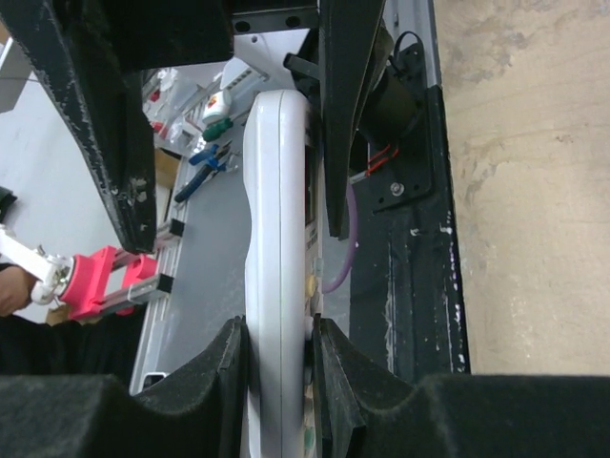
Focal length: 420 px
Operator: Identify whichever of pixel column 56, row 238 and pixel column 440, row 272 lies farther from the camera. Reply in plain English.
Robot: In terms of distance to the camera, between pixel column 56, row 238 and pixel column 440, row 272 the larger belongs to pixel column 56, row 238.
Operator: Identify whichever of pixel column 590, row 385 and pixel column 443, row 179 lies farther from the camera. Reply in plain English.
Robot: In terms of distance to the camera, between pixel column 590, row 385 and pixel column 443, row 179 the larger belongs to pixel column 443, row 179.
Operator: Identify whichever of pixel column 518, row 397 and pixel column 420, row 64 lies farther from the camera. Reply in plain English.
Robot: In terms of distance to the camera, between pixel column 518, row 397 and pixel column 420, row 64 the larger belongs to pixel column 420, row 64.
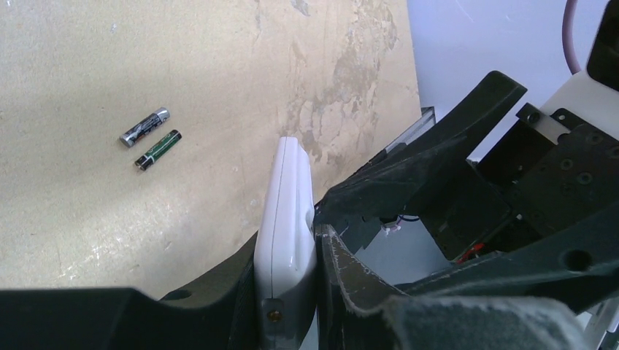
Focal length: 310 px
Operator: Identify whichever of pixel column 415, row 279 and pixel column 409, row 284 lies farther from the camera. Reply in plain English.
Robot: In terms of distance to the camera, between pixel column 415, row 279 and pixel column 409, row 284 the larger belongs to pixel column 415, row 279.
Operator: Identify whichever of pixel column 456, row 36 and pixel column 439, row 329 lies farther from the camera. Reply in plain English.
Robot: In terms of distance to the camera, between pixel column 456, row 36 and pixel column 439, row 329 the larger belongs to pixel column 456, row 36.
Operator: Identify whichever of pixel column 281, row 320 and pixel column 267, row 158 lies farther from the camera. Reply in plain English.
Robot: In terms of distance to the camera, between pixel column 281, row 320 and pixel column 267, row 158 the larger belongs to pixel column 267, row 158.
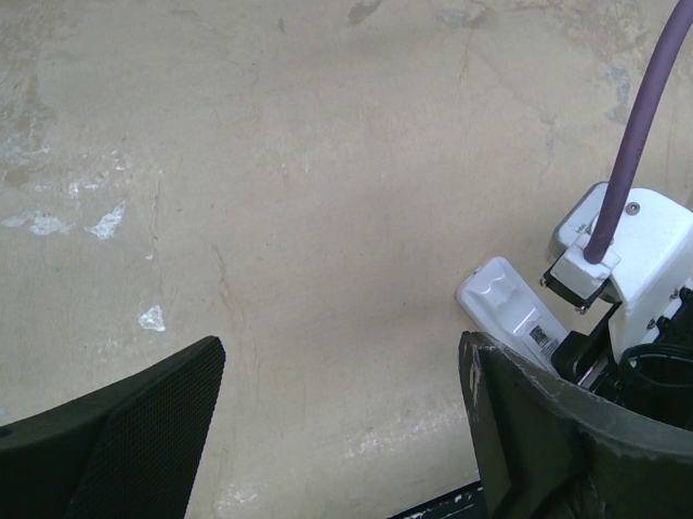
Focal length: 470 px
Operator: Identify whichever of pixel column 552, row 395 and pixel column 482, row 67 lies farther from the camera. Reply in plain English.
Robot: In terms of distance to the camera, between pixel column 552, row 395 and pixel column 482, row 67 the larger belongs to pixel column 482, row 67.
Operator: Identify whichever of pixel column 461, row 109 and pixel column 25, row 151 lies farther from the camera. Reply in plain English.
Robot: In terms of distance to the camera, between pixel column 461, row 109 and pixel column 25, row 151 the larger belongs to pixel column 461, row 109.
